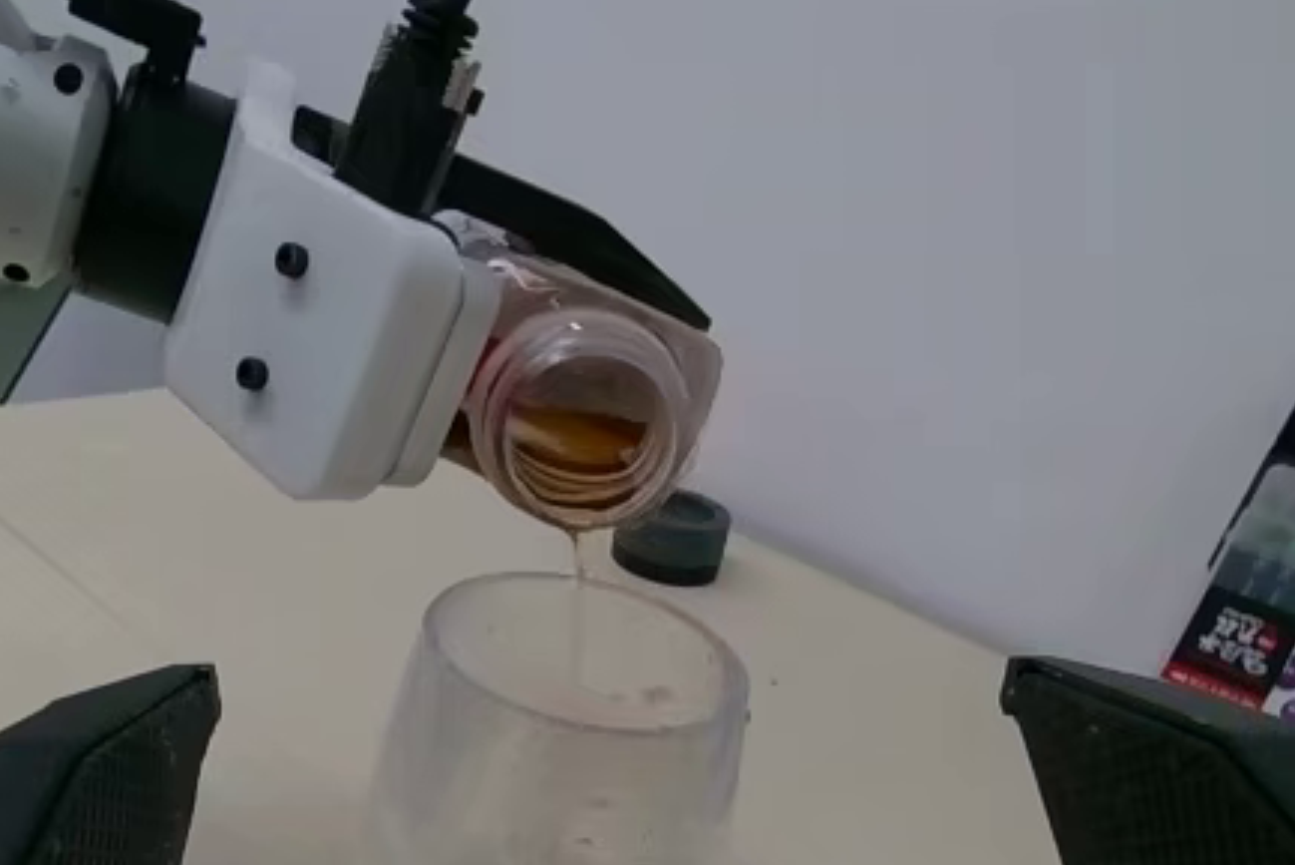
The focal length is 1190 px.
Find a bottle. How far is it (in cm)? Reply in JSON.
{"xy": [593, 348], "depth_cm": 19.7}
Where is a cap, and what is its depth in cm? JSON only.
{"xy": [674, 546], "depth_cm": 63.8}
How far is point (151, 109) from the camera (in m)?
0.214
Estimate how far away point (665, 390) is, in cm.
20.3
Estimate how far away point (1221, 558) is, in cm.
53.8
